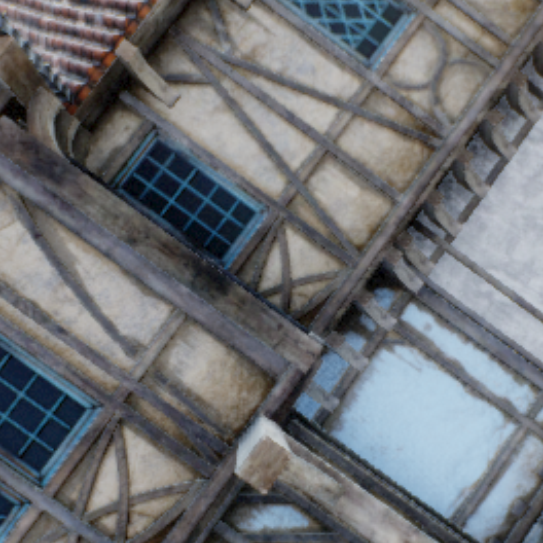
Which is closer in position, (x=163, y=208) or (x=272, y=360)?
(x=272, y=360)

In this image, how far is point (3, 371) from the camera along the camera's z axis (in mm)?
4926

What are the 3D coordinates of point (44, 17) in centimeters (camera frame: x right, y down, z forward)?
(-232, -258, 716)

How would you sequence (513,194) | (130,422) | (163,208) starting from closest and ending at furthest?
(130,422) → (163,208) → (513,194)

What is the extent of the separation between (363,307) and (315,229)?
92 cm

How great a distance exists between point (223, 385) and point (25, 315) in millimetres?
1558

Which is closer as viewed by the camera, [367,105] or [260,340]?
[260,340]

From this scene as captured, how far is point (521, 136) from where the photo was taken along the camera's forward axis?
713cm

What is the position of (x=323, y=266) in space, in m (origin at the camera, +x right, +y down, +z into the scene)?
(0.51, -0.02, 6.30)

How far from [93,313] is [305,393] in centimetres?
259

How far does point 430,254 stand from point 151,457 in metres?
3.68

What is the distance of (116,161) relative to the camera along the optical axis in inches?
249

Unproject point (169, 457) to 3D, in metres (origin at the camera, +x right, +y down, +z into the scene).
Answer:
(-0.76, 1.41, 4.88)

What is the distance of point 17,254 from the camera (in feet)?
16.6

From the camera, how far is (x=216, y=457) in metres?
4.89

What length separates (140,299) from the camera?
5033 mm

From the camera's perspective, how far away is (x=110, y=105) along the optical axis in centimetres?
643

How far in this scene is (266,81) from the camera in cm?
653

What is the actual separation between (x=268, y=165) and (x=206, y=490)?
123 inches

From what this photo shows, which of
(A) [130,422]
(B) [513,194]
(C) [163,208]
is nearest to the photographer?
(A) [130,422]

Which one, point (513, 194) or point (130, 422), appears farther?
point (513, 194)

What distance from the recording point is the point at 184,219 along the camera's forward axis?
20.7 ft

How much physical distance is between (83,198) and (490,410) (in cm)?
454
